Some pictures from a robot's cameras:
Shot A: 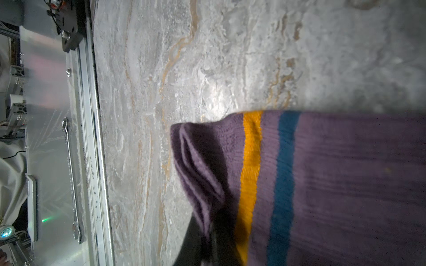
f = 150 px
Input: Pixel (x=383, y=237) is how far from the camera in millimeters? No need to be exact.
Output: 55
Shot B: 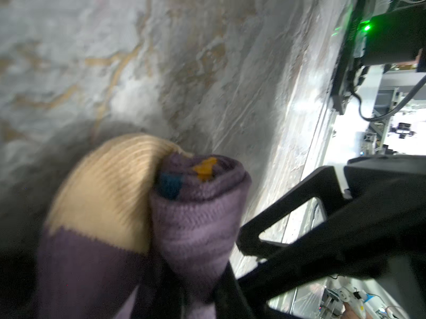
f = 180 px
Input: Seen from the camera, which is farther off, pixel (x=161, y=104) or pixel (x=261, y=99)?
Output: pixel (x=261, y=99)
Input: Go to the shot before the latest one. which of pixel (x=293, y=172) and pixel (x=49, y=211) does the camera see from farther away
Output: pixel (x=49, y=211)
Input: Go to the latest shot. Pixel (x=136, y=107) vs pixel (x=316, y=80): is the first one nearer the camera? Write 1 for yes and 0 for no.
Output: 1
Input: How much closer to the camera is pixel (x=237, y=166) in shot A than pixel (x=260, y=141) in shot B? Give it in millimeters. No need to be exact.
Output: 56
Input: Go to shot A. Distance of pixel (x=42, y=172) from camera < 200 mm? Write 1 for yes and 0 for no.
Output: 0
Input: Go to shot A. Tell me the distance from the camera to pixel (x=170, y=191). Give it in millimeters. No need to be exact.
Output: 125
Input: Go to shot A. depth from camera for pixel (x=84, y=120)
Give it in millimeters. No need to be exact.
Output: 222
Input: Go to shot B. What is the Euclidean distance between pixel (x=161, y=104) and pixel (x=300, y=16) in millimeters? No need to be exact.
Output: 149
